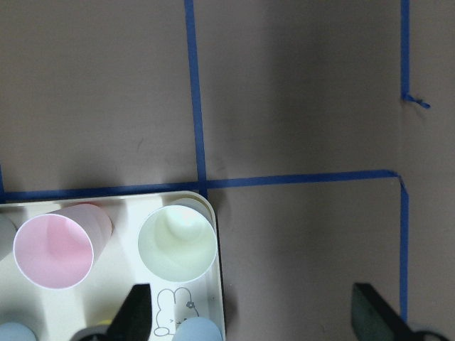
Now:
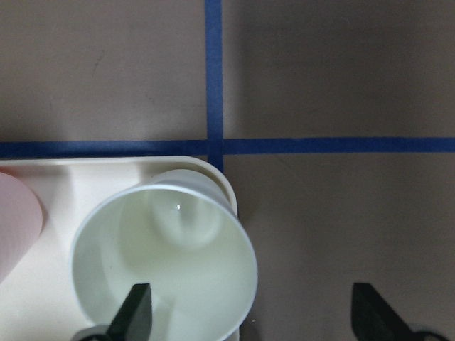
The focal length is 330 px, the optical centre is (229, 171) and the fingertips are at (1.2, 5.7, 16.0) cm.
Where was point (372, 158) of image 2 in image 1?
[288, 186]
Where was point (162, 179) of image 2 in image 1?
[174, 203]
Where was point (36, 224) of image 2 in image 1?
[109, 231]
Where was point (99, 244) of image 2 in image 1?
[146, 236]
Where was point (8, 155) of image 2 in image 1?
[94, 195]
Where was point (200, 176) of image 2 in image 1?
[194, 201]
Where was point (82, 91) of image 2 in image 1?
[132, 159]
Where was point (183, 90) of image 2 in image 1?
[184, 156]
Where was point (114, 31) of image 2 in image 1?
[147, 128]
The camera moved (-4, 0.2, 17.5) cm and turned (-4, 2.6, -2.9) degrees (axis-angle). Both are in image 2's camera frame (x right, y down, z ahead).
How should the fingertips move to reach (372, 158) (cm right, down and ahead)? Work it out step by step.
Same point in image 1: (288, 186)
Lens distortion: small
With the camera's turn undone = (288, 186) rotated by (4, -2.6, 2.9) degrees = (272, 165)
Disparity in x = 272 − 372 = -100 px
Pixels from centre = 272 − 229 = 43 px
Depth = (focal length × move right − pixels from centre × move ahead) ÷ disparity = (330 × (-4) − 43 × 17.5) ÷ (-100) = (-1320 − 752.5) ÷ (-100) = -2072.5 ÷ (-100) = 20.7 cm
Right of the camera = (x − centre x) × depth ÷ focal length = (372 − 229) × 20.7 ÷ 330 = 9.0 cm
Down from the camera = (y − centre y) × depth ÷ focal length = (158 − 171) × 20.7 ÷ 330 = -0.8 cm
From the fingertips = (right, down, depth) − fingertips = (9.0, -0.8, 20.7) − (1.2, 5.7, 16.0) = (7.8, -6.5, 4.7) cm
Between the fingers? no
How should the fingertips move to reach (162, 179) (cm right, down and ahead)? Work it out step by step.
Same point in image 1: (174, 203)
Lens distortion: small
With the camera's turn undone = (174, 203) rotated by (4, -2.6, 2.9) degrees = (158, 177)
Disparity in x = 158 − 162 = -4 px, too small to triangulate
Depth ≈ 16.3 cm
Right of the camera = (x − centre x) × depth ÷ focal length = (162 − 229) × 16.3 ÷ 330 = -3.3 cm
Down from the camera = (y − centre y) × depth ÷ focal length = (179 − 171) × 16.3 ÷ 330 = 0.4 cm
From the fingertips = (right, down, depth) − fingertips = (-3.3, 0.4, 16.3) − (1.2, 5.7, 16.0) = (-4.5, -5.3, 0.3) cm
Between the fingers? no
